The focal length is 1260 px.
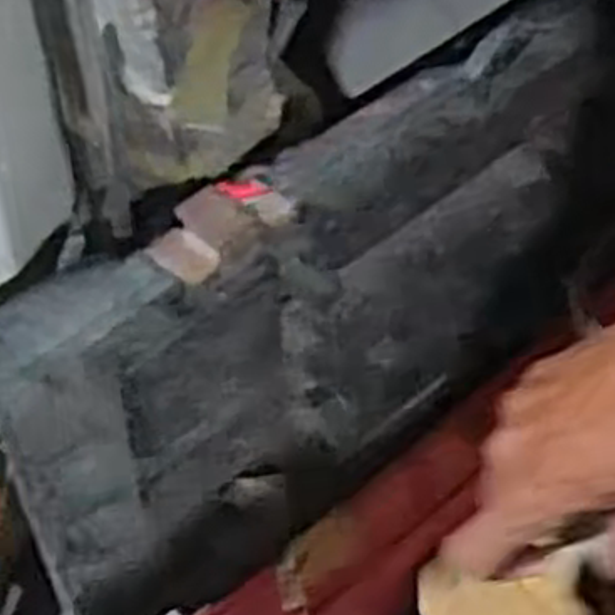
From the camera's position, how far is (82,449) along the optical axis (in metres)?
0.43

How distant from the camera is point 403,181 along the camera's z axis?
450mm

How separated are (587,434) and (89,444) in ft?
0.62

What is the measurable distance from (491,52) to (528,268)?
189 mm

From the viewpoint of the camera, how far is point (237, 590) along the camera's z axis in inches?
21.15

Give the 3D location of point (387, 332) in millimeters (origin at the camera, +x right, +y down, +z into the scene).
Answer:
(35, 11, 539)

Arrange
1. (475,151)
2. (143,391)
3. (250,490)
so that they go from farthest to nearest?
(250,490), (475,151), (143,391)

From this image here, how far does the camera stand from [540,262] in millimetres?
597

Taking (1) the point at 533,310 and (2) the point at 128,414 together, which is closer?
(2) the point at 128,414

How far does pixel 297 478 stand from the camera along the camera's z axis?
21.81 inches

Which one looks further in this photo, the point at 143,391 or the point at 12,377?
the point at 143,391

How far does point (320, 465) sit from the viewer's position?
561mm

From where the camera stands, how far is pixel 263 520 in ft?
1.79

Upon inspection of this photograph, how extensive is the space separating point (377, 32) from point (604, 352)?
0.44 meters

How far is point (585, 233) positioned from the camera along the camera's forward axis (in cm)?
60.3

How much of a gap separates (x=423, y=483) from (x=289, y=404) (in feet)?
0.38

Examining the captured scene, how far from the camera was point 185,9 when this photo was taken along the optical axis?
1.218 feet

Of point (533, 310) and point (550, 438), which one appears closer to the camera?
point (550, 438)

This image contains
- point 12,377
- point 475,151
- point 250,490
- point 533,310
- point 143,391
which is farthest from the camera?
point 533,310

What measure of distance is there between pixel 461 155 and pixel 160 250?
5.33 inches

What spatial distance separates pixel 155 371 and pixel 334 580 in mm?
211

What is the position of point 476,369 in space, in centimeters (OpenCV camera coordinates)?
(8.1, 3.0, 59.8)

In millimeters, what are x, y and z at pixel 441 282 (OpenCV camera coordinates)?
(58, -11, 545)
